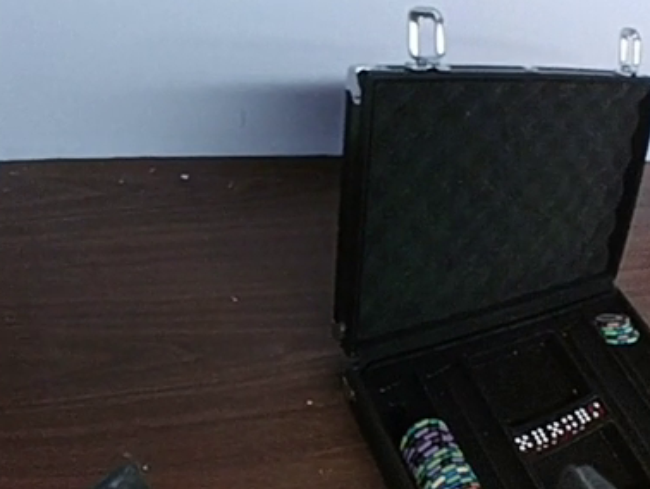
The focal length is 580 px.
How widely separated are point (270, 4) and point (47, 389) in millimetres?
381

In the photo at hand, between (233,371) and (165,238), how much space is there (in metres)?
0.148

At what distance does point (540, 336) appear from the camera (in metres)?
0.479

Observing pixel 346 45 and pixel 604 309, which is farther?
pixel 346 45

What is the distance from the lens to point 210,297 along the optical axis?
1.555ft

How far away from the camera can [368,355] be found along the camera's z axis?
0.417 m

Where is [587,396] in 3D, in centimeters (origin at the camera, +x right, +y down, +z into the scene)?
(21.7, 13.0, 43.9)

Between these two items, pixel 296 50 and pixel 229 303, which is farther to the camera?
pixel 296 50

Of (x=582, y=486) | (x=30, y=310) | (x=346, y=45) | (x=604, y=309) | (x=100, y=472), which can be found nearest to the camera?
(x=582, y=486)

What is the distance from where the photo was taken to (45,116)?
1.727 ft

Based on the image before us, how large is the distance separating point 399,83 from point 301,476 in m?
0.269

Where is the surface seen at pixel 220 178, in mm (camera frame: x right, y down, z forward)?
(-106, -67, 580)

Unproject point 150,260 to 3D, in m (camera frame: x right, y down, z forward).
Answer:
(-0.152, 0.015, 0.489)

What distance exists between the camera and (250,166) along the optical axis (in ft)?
1.973

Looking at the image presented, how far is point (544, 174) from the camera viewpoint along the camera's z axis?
0.432 metres

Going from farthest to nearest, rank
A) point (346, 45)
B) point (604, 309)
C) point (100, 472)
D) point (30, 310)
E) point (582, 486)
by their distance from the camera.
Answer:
1. point (346, 45)
2. point (604, 309)
3. point (30, 310)
4. point (100, 472)
5. point (582, 486)

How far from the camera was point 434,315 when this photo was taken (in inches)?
17.54

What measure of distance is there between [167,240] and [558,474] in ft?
1.253

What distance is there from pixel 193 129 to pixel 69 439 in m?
0.337

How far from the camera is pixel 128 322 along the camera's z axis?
0.442 meters

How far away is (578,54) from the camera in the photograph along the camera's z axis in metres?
0.618

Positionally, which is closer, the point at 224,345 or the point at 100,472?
the point at 100,472

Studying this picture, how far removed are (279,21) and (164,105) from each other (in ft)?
0.467
